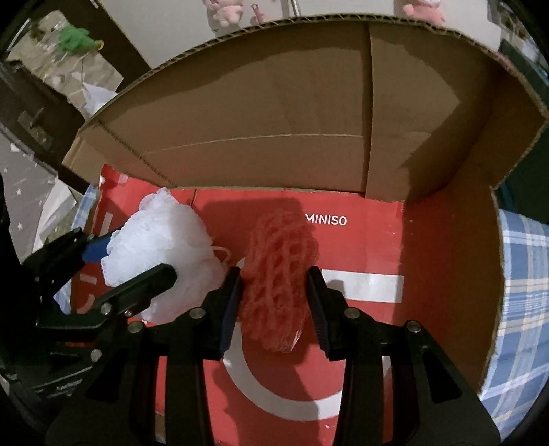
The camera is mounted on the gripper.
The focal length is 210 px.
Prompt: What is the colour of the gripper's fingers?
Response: Black

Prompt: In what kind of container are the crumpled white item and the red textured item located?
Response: They are located inside an open cardboard box.

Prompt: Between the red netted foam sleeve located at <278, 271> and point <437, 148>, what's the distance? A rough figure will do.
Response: distance from the red netted foam sleeve located at <278, 271> to point <437, 148> is roughly 12 centimeters

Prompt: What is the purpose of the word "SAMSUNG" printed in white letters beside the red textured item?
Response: The printed word is not "SAMSUNG"; it reads "MINISO".

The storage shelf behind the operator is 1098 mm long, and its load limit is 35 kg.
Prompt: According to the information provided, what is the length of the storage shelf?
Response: The storage shelf is 1098 mm long.

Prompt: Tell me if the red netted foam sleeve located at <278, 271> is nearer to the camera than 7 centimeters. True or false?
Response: false

